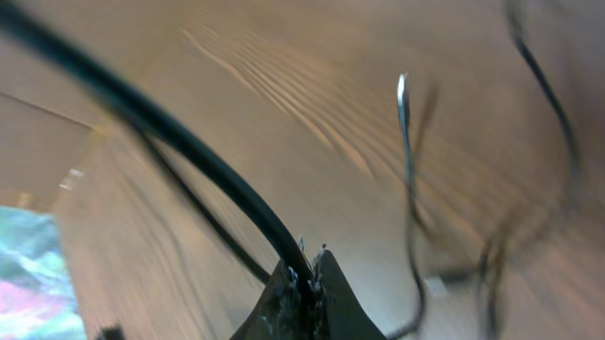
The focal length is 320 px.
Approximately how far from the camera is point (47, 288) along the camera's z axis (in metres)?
0.767

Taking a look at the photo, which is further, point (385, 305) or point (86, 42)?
point (86, 42)

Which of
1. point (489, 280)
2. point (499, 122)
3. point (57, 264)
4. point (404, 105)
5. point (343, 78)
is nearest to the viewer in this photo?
point (489, 280)

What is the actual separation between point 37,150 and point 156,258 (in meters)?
0.361

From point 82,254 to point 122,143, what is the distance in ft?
0.674

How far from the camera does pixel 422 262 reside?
281mm

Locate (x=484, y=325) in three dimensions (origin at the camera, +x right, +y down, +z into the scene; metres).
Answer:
(0.144, 0.123, 0.246)

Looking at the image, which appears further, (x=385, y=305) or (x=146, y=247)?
(x=146, y=247)

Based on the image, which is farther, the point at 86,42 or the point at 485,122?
the point at 86,42

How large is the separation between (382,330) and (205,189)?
28.8 cm

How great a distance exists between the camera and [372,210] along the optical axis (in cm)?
31.8

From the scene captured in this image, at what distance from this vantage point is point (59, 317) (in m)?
0.840

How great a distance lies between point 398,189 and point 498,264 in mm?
104

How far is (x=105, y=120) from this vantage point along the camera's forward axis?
635 millimetres

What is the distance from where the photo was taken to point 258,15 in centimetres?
50.3

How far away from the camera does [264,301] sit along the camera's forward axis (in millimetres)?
69

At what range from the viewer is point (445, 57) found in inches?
12.94

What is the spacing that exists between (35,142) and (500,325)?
29.64 inches

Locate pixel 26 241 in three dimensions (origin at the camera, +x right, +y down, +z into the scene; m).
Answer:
(-0.595, 0.154, 0.670)

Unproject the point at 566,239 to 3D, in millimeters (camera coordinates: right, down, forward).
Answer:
(202, 53, 238)

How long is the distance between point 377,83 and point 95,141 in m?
0.581

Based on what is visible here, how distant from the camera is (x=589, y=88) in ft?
0.853

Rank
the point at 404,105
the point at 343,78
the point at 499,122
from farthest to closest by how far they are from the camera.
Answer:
the point at 343,78
the point at 404,105
the point at 499,122
